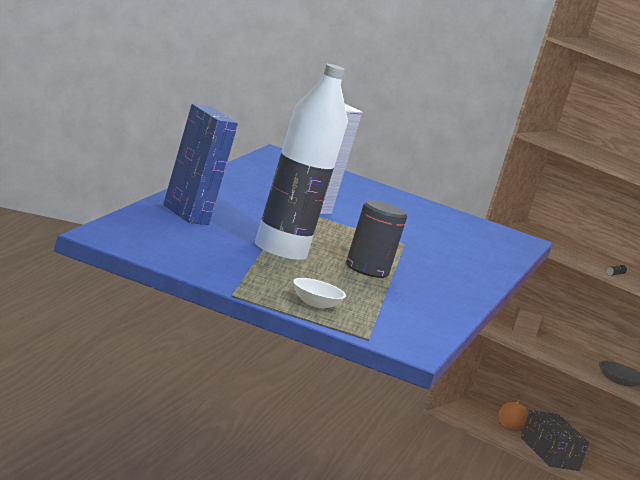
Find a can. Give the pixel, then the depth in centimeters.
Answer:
(376, 239), 333.9 centimeters

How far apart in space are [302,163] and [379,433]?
1581mm

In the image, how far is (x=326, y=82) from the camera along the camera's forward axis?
3.276 meters

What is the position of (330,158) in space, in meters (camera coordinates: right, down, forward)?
(0.017, -0.129, 3.291)

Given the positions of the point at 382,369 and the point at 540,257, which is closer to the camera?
the point at 382,369

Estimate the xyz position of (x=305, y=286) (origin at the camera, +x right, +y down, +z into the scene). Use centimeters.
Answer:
(-2.2, 7.0, 313.3)

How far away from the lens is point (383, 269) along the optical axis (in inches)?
132.23

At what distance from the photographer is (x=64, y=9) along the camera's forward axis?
5.505 metres

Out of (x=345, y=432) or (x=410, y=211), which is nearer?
(x=410, y=211)

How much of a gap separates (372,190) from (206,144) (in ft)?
2.347

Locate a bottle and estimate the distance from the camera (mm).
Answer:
(304, 169), 3281 mm

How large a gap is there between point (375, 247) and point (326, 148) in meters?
0.187

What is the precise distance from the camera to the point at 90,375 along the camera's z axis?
455.7 centimetres

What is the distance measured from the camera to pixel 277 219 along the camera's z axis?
3.307 m

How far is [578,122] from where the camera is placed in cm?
498.7

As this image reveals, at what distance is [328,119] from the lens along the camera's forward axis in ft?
10.706

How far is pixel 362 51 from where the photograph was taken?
573.6 centimetres

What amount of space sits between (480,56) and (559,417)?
1270 mm
